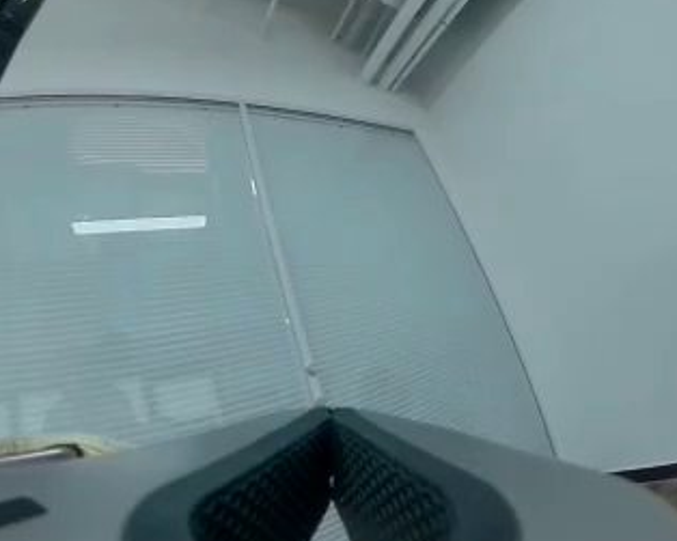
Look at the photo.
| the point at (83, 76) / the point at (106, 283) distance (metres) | 1.0 |
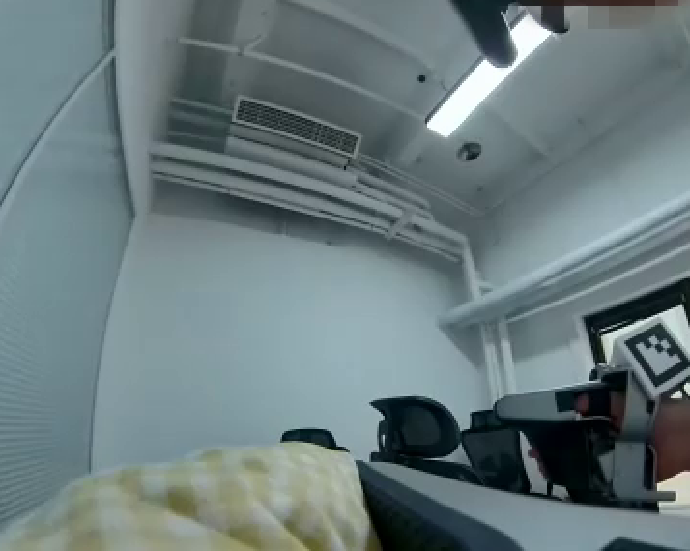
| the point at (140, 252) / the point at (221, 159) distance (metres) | 0.9 |
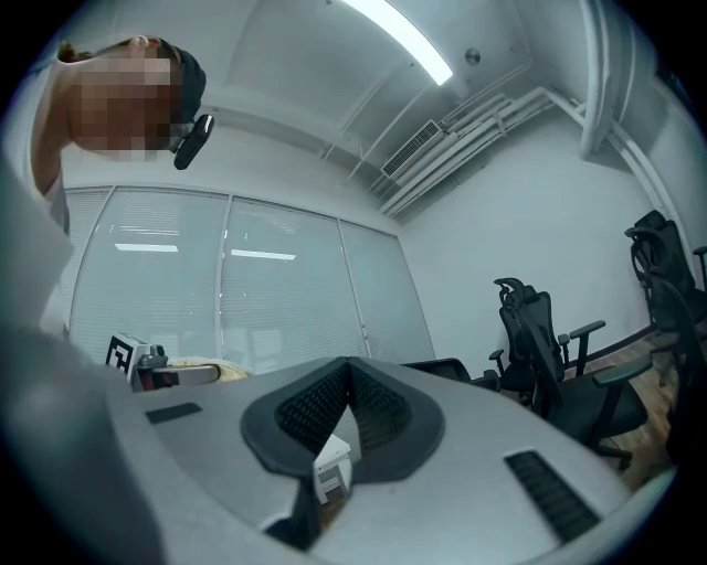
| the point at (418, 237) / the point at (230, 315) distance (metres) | 2.6 |
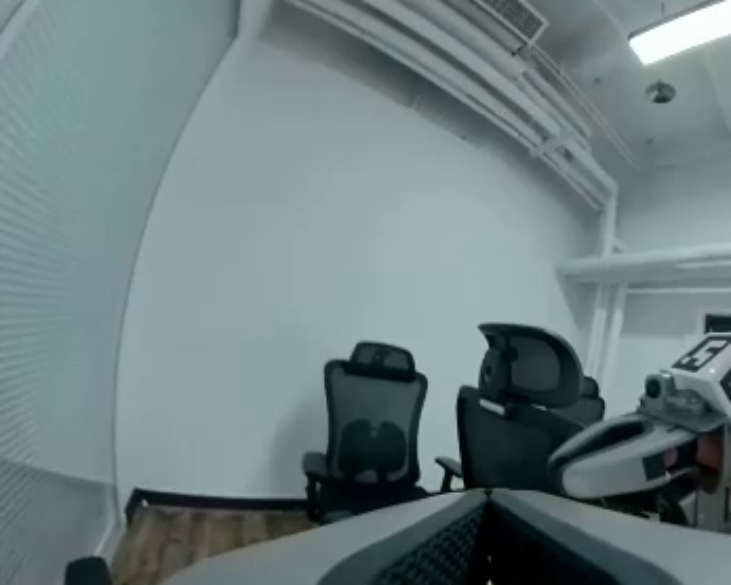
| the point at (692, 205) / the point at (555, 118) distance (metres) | 1.3 |
